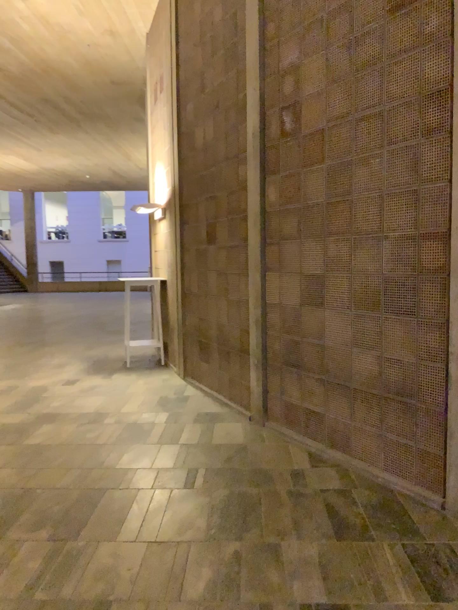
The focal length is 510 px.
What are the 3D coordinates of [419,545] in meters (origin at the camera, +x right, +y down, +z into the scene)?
(0.94, 1.21, 2.49)

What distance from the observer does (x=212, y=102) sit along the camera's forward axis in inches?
182

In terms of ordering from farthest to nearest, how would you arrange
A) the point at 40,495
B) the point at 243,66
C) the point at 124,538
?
the point at 243,66 > the point at 40,495 > the point at 124,538

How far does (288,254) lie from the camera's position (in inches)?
154

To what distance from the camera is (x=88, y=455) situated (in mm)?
3693

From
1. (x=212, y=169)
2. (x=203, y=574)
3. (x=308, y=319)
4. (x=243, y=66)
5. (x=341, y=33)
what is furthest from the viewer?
(x=212, y=169)

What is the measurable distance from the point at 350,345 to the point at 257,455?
1.04 meters

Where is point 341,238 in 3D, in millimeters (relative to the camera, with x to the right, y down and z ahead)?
(762, -405, 3428)

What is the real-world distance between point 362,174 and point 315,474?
1.97 m

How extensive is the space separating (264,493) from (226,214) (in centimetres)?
254

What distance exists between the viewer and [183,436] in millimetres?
4082

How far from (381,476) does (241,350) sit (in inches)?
69.7

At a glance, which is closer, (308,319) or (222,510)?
(222,510)

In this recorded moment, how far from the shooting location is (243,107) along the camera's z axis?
440 cm

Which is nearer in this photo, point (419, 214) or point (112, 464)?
point (419, 214)

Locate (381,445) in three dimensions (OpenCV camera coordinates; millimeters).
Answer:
(971, 932, 3215)

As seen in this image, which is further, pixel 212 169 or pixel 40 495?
pixel 212 169

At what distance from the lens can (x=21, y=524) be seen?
274 cm

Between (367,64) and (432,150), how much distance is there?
0.76 m

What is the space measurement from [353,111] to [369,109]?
14 centimetres

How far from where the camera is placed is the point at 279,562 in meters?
2.38

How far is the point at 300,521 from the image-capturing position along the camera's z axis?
2727mm

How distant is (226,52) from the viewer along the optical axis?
14.6 feet
